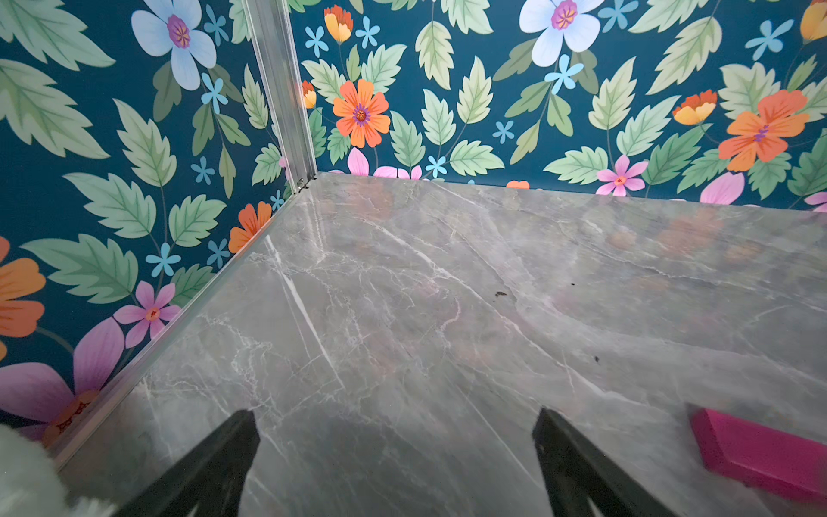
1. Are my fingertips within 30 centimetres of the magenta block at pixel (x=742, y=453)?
Yes
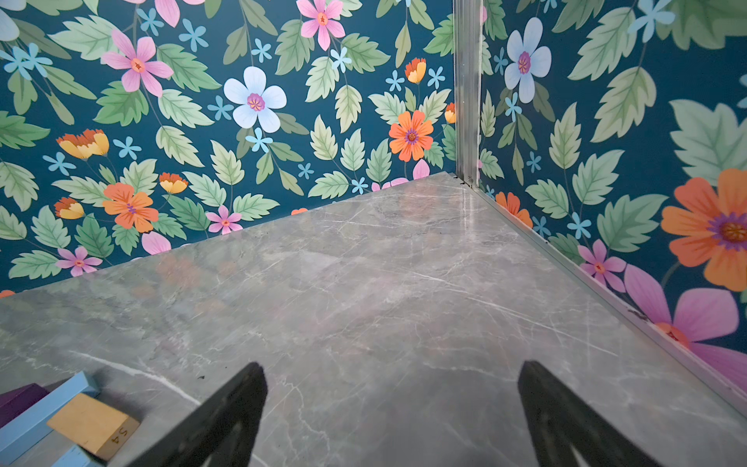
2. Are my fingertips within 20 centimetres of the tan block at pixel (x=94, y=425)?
No
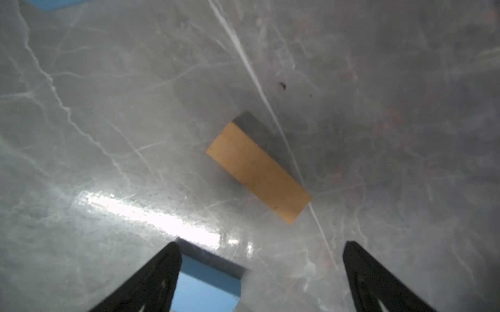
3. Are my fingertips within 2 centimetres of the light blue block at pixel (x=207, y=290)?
No
